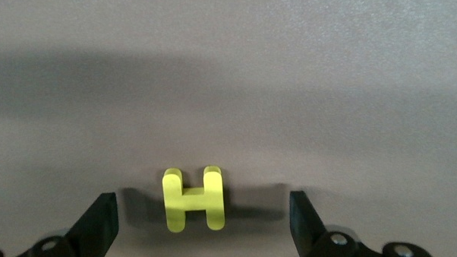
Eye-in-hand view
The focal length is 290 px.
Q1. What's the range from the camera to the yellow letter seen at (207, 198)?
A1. roughly 14.5 cm

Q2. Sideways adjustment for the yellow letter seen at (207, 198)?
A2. right 0.3 cm

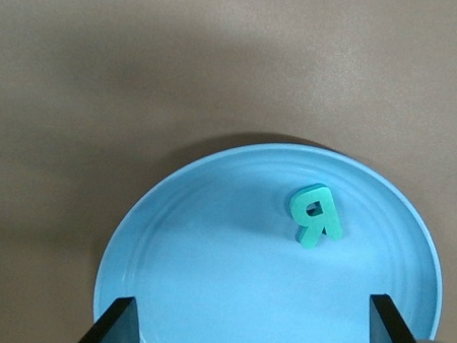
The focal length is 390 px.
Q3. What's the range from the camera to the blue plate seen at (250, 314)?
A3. roughly 24.2 cm

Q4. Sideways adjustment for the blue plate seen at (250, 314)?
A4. left 0.7 cm

